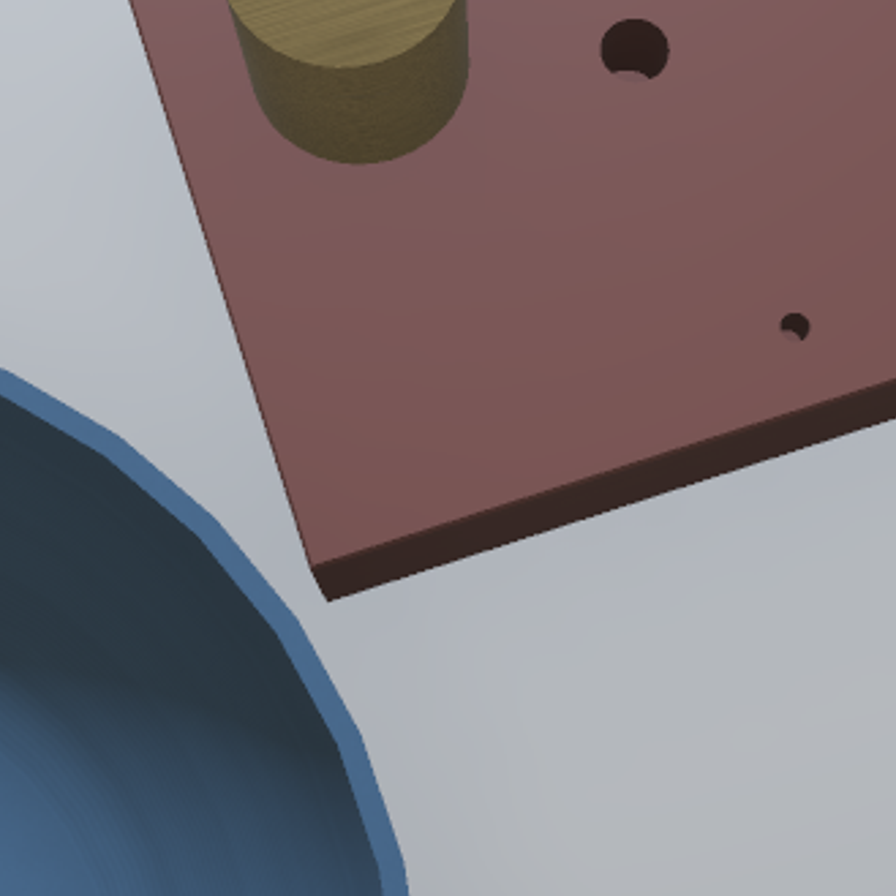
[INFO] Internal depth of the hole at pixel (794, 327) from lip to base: 0.007m
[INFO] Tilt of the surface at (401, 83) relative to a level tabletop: 90 deg
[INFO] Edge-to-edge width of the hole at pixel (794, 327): 0.004m
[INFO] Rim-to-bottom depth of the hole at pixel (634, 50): 0.015m
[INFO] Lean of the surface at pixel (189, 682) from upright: 49 deg
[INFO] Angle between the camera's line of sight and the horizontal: 75 deg
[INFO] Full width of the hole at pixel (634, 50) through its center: 0.009m
